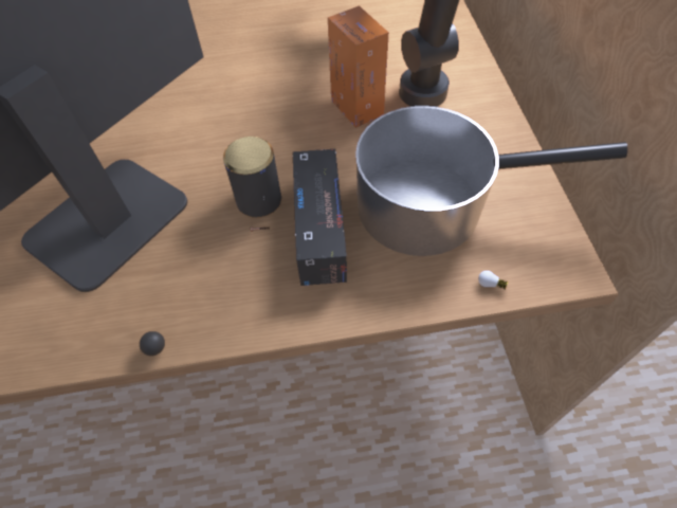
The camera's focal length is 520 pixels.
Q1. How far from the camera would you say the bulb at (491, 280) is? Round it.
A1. 74 cm

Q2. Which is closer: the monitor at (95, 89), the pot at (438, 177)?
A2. the monitor

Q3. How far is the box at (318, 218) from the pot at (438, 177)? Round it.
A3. 24 cm

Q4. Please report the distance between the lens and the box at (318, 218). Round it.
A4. 74 cm

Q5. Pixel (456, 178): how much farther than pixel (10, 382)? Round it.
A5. 17 cm

